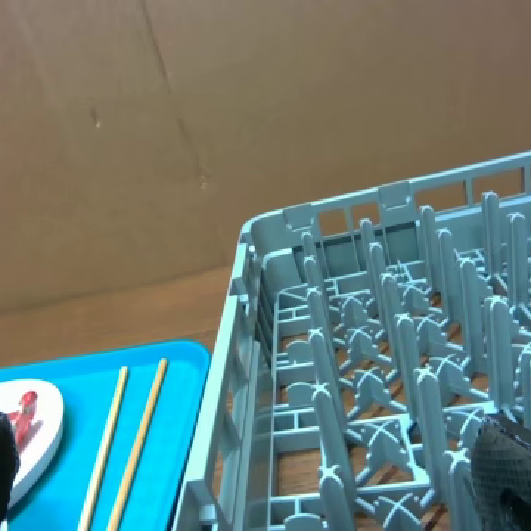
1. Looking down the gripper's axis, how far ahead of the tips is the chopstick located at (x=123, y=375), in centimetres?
About 30.2 cm.
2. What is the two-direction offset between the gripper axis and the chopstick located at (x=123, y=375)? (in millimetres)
Left: 117 mm, then down: 218 mm.
